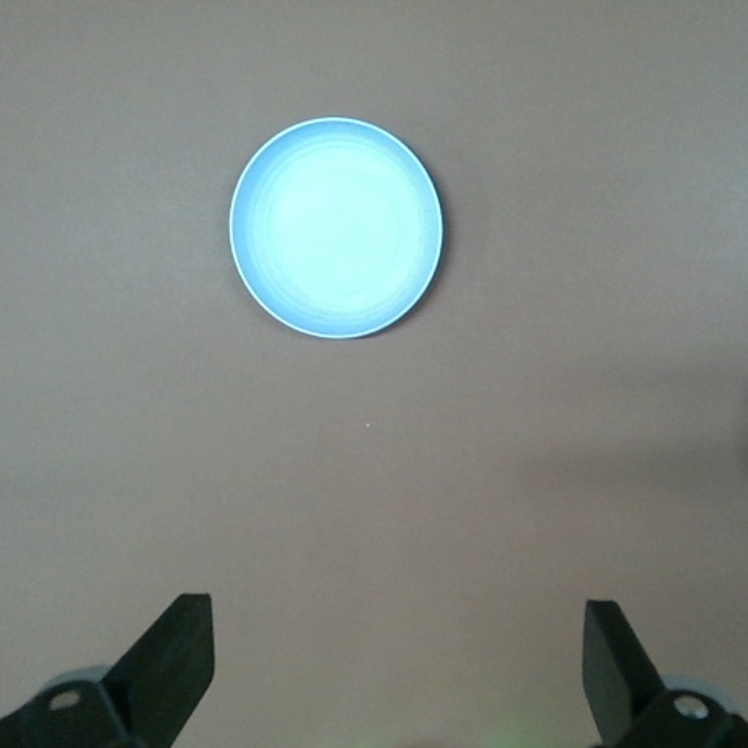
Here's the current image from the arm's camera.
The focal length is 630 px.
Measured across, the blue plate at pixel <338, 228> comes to 20cm.
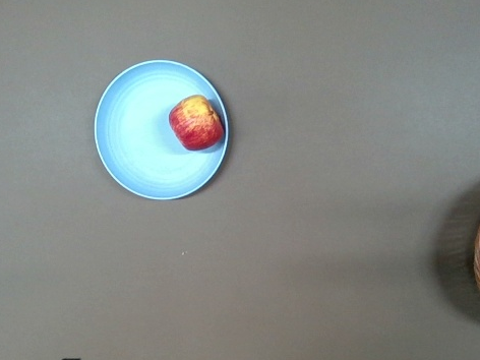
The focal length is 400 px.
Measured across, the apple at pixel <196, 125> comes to 6cm.
